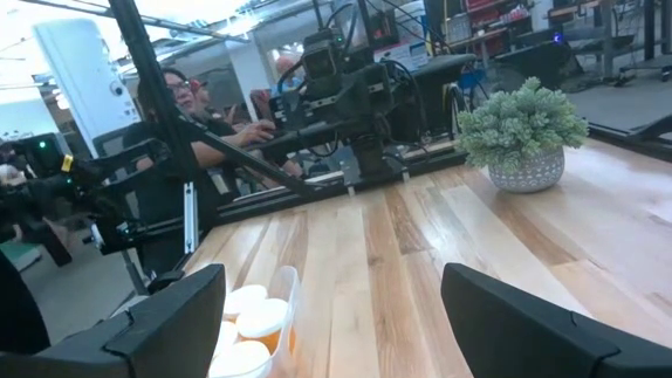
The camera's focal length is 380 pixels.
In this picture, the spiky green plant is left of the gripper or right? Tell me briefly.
From what I can see, right.
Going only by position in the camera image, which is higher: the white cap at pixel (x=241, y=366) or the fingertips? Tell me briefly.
The fingertips are higher in the camera image.
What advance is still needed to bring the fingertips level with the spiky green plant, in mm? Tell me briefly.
Around 366 mm forward.
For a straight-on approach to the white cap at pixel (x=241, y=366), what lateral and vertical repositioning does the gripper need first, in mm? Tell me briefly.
51 mm left and 138 mm down in the gripper frame.
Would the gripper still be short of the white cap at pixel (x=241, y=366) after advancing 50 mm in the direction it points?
Yes.
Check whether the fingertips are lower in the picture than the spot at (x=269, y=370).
No.
